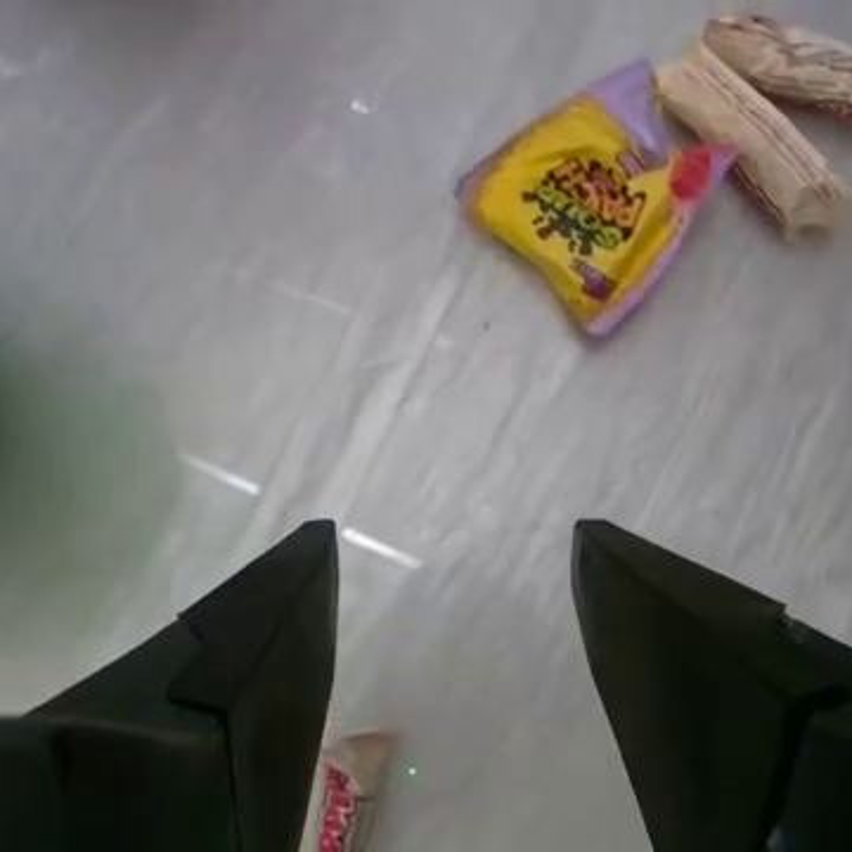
Give the straight-line distance between the yellow square packet and the tool tip. (in centimetres) -> 19.7 centimeters away.
Give me the range from the camera to the tan candy at (808, 69). (in centimetres) -> That's 26.7 centimeters.
What translation, sideways and vertical only, points the jaws at the tan candy at (808, 69) (centimetres)? -> The offset is 13.8 centimeters to the right and 8.5 centimeters up.
